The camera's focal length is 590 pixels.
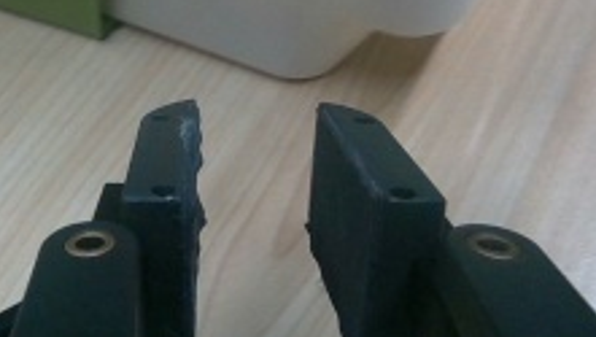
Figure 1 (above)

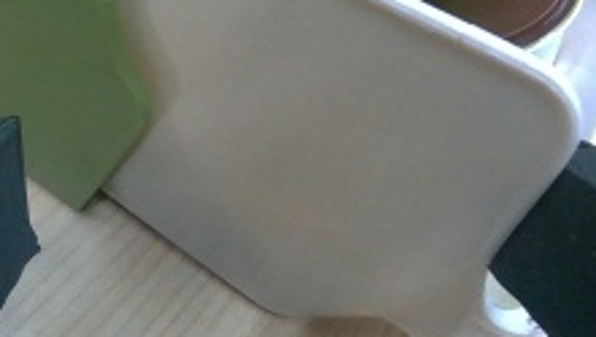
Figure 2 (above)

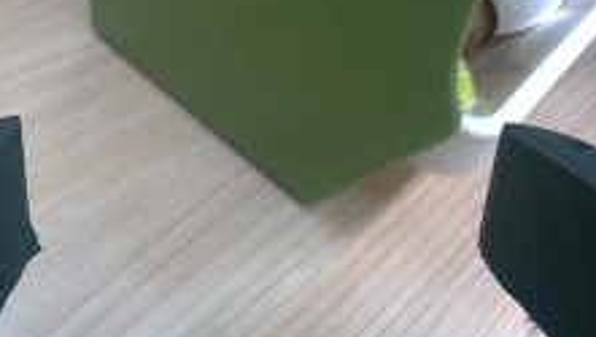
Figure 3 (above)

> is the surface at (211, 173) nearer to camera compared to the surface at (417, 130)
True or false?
false
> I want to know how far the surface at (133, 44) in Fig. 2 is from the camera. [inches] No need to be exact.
about 5 inches
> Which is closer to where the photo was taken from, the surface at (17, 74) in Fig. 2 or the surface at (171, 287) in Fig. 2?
the surface at (17, 74) in Fig. 2
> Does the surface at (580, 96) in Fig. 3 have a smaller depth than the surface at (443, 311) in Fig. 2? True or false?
false
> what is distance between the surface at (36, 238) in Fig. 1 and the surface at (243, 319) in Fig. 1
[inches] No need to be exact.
about 3 inches
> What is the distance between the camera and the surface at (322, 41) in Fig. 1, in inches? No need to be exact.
about 7 inches
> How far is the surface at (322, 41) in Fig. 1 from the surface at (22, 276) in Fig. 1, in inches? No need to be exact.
about 4 inches
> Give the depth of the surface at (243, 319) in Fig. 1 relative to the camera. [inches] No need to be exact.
about 6 inches
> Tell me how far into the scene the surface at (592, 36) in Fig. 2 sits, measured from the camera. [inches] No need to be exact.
about 8 inches
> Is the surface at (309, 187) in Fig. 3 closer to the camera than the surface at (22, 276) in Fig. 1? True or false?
false
